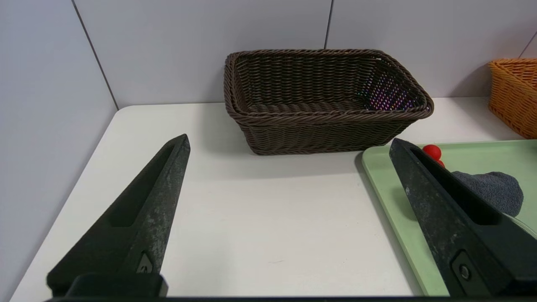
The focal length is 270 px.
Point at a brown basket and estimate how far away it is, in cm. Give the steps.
Position in the image: (327, 130)
Endpoints: (225, 104), (430, 96)
Apparent size = √((430 − 225)² + (104 − 96)²) = 205 px
Real size ≈ 29.4 cm
Distance = focal length × real size ÷ apparent size = 270 × 29.4 ÷ 205 = 38.7 cm
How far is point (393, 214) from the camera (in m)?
0.356
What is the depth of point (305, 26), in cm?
46.2
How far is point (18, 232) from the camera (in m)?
0.293
